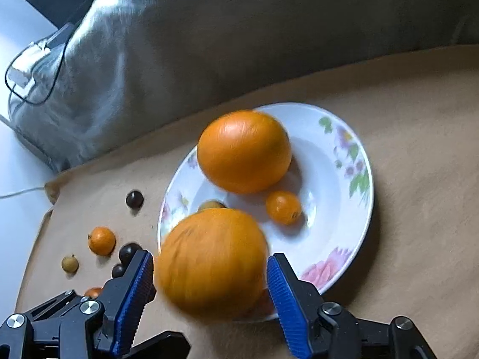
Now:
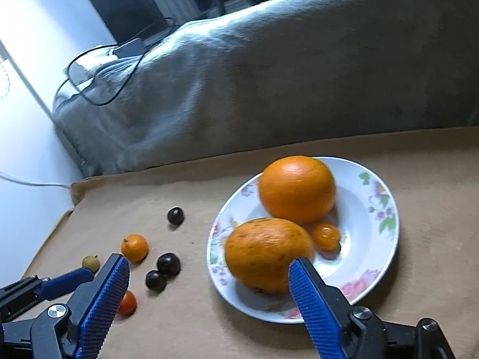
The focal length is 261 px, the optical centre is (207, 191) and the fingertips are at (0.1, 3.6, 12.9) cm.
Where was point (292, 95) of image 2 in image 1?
[225, 41]
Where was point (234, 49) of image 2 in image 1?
[145, 9]
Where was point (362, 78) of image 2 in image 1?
[305, 4]
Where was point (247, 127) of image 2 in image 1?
[188, 88]
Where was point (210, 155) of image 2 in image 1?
[160, 125]
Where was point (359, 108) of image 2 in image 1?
[310, 40]
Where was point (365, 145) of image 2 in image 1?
[327, 82]
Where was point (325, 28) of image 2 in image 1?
out of view
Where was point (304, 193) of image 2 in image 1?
[247, 158]
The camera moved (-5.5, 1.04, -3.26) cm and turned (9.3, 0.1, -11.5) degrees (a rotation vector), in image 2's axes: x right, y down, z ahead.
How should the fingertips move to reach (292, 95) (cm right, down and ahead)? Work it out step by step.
In image 1: (225, 41)
Lens distortion: too large to triangulate
Depth by eye ≈ 26.9 cm
Right of the camera ≈ 9.6 cm
Down from the camera ≈ -10.8 cm
Offset = (right, down, depth) − fingertips = (9.6, -10.8, 26.9) − (0.1, 3.6, 12.9) = (9.5, -14.4, 14.0) cm
Between the fingers? no
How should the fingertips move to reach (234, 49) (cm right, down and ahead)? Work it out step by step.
In image 1: (145, 9)
Lens distortion: too large to triangulate
Depth by eye ≈ 25.2 cm
Right of the camera ≈ 2.9 cm
Down from the camera ≈ -15.4 cm
Offset = (right, down, depth) − fingertips = (2.9, -15.4, 25.2) − (0.1, 3.6, 12.9) = (2.8, -19.0, 12.3) cm
Between the fingers? no
